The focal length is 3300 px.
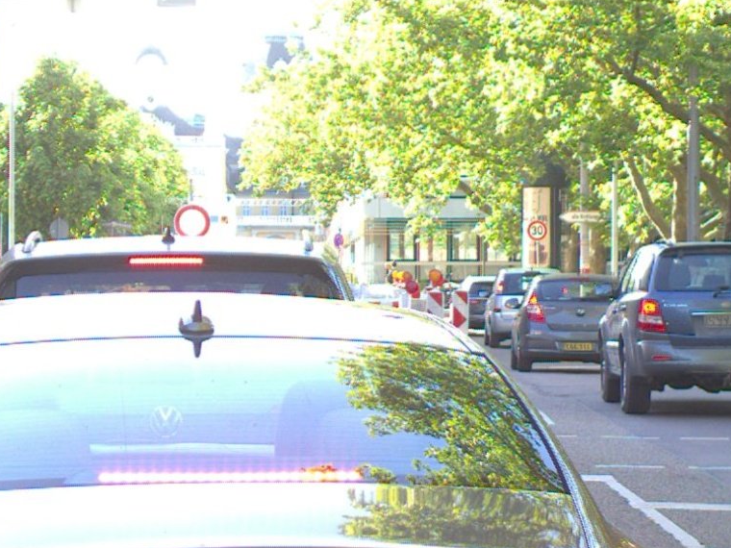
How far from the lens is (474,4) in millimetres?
73533

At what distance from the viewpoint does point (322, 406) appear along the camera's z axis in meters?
7.65

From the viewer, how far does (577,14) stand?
67305 millimetres

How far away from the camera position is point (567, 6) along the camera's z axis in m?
67.9

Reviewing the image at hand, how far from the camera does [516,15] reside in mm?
72497

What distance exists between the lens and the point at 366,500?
609cm

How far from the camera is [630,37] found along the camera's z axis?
230 ft

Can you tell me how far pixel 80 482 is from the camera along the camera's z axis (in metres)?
6.49
